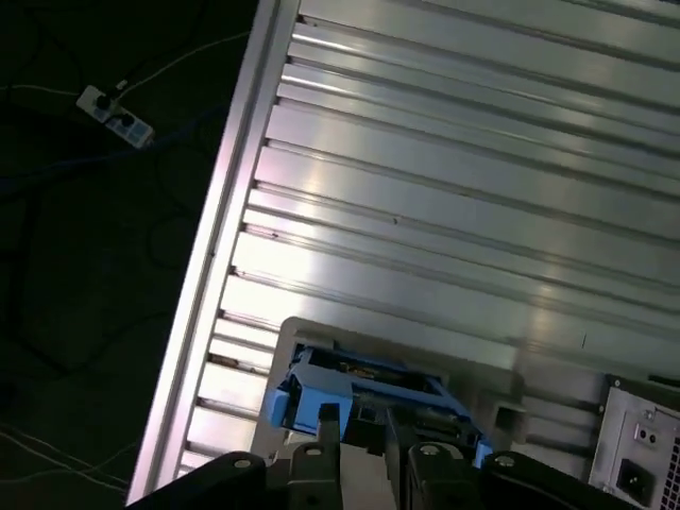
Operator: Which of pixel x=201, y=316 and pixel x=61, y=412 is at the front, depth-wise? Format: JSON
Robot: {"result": "pixel x=201, y=316"}
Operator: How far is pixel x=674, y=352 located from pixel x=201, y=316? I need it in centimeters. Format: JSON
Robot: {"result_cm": 42.0}
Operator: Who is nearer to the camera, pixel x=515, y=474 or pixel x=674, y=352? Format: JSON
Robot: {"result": "pixel x=515, y=474"}
